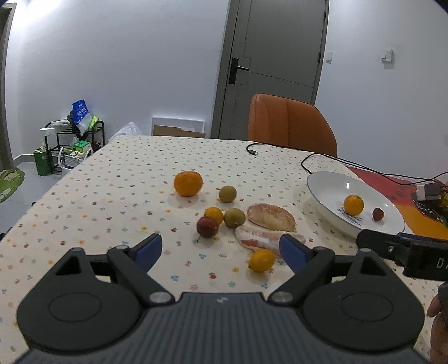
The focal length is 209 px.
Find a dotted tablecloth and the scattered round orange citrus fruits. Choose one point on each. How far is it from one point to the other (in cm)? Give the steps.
Dotted tablecloth: pixel (112, 190), depth ≈ 30.0 cm
Scattered round orange citrus fruits: pixel (187, 183), depth ≈ 30.2 cm
Difference across the image ≈ 12.5 cm
Depth difference = 30.2 - 30.0 = 0.2 cm
Total distance = √(difference across the image² + depth difference²) = √(12.5² + 0.2²) = 12.5 cm
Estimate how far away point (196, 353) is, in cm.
3.7
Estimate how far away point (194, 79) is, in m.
1.555
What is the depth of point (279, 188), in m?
0.379
